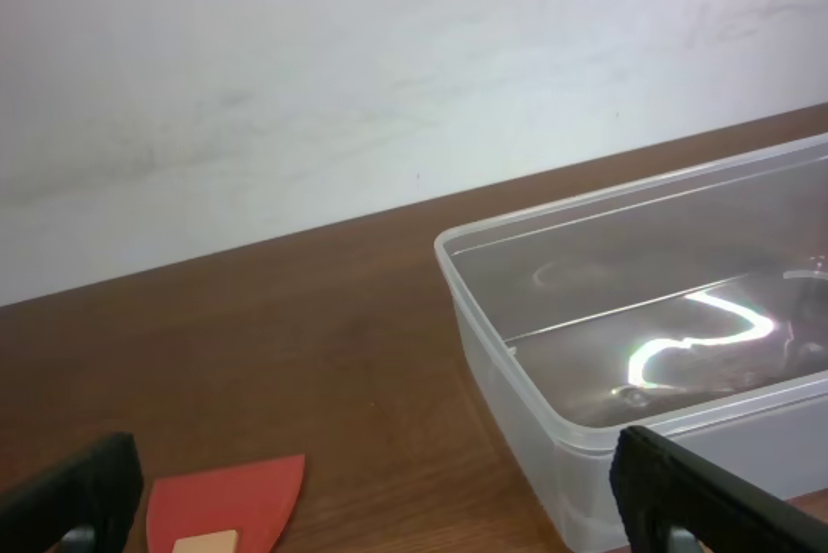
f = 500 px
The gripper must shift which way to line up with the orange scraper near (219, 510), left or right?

left

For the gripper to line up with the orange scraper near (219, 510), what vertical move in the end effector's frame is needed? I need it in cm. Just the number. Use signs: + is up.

-17

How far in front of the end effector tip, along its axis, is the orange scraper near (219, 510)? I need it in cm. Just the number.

13

